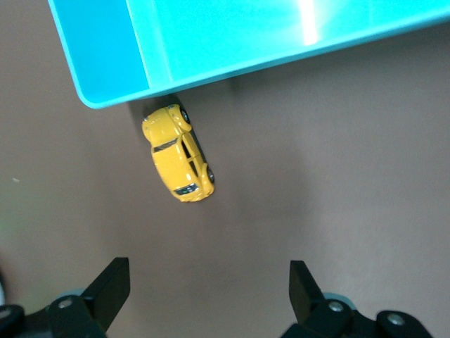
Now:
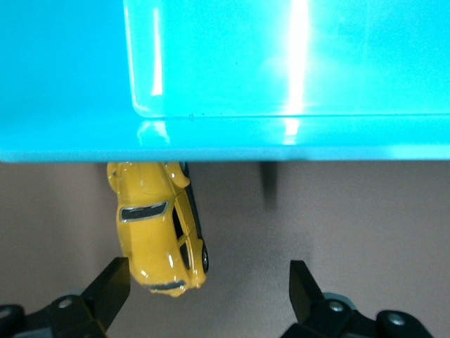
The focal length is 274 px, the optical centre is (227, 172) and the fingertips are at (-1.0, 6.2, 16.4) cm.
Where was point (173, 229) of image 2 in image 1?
[183, 152]
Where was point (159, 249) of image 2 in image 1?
[177, 165]
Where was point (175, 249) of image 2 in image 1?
[186, 163]
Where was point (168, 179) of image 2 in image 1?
[177, 126]
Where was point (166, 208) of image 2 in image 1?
[177, 140]
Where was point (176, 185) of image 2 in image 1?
[182, 129]
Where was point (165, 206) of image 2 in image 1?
[177, 140]
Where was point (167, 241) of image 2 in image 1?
[180, 159]
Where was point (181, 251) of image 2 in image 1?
[190, 164]
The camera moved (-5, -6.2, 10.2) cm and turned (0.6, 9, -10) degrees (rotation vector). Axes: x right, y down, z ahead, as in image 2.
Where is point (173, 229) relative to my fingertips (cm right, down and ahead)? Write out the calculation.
Match in image 1: (183, 152)
Lens distortion: small
Corrected for the turn = (183, 152) rotated by (-0.6, -9, 10) degrees = (142, 143)
Disparity in y = 143 − 229 = -86 px
Pixels from centre = 143 − 172 = -29 px
Depth = (focal length × move down − pixels from centre × move ahead) / disparity = (274 × (-6.2) − (-29) × 10.2) / (-86) = (-1698.8 − (-295.8)) / (-86) = -1403 / (-86) = 16.3 cm
Right of the camera = (x − centre x) × depth / focal length = (173 − 227) × 16.3 / 274 = -3.2 cm
Down from the camera = (y − centre y) × depth / focal length = (229 − 172) × 16.3 / 274 = 3.4 cm
Offset = (right, down, depth) − fingertips = (-3.2, 3.4, 16.3) − (-1.0, 6.2, 16.4) = (-2.2, -2.8, -0.1) cm
If I closed now, would that point be between the fingertips? no
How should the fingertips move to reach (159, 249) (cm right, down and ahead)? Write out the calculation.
Match in image 1: (177, 165)
Lens distortion: small
Corrected for the turn = (177, 165) rotated by (-0.6, -9, 10) degrees = (133, 155)
Disparity in y = 155 − 249 = -94 px
Pixels from centre = 155 − 172 = -17 px
Depth = (focal length × move down − pixels from centre × move ahead) / disparity = (274 × (-6.2) − (-17) × 10.2) / (-94) = (-1698.8 − (-173.4)) / (-94) = -1525.4 / (-94) = 16.2 cm
Right of the camera = (x − centre x) × depth / focal length = (159 − 227) × 16.2 / 274 = -4.0 cm
Down from the camera = (y − centre y) × depth / focal length = (249 − 172) × 16.2 / 274 = 4.6 cm
Offset = (right, down, depth) − fingertips = (-4.0, 4.6, 16.2) − (-1.0, 6.2, 16.4) = (-3.0, -1.6, -0.2) cm
If I closed now, would that point be between the fingertips? maybe
